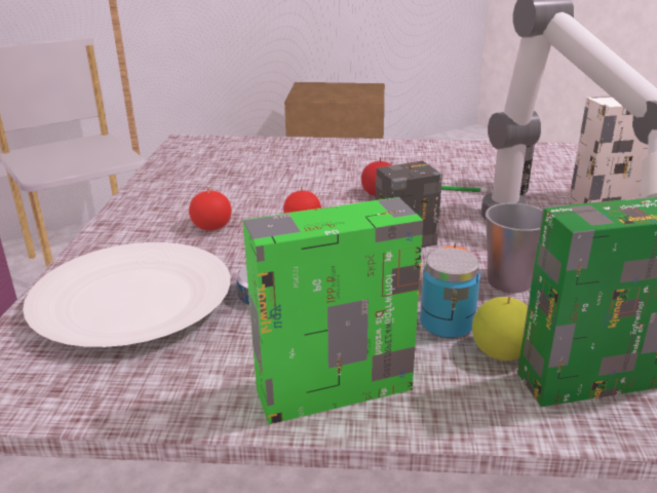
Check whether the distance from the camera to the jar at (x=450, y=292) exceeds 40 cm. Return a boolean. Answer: True
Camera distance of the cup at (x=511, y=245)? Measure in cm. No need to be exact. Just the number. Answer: 87
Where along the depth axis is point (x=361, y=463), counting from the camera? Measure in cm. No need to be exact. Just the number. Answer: 67
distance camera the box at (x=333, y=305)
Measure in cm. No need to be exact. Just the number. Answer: 65
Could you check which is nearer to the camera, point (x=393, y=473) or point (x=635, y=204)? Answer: point (x=635, y=204)
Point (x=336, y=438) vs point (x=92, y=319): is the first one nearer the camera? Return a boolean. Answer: True
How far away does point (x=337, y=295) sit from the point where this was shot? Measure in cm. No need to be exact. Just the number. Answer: 64
